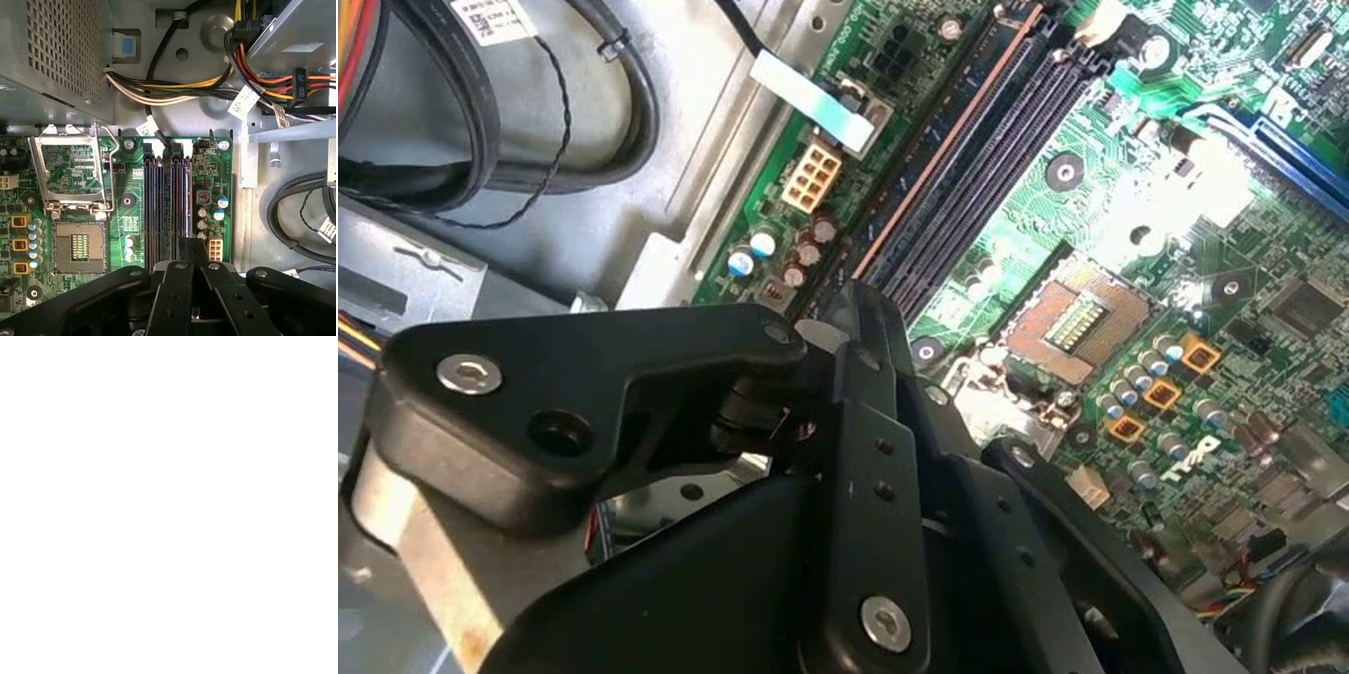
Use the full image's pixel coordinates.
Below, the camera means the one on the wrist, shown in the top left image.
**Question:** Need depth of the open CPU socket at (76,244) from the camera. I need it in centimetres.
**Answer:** 21.7 centimetres

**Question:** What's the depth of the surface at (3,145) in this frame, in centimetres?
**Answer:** 21.2 centimetres

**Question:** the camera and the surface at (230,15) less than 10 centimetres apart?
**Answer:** Nope

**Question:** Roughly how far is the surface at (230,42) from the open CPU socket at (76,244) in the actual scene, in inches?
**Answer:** 7.1 inches

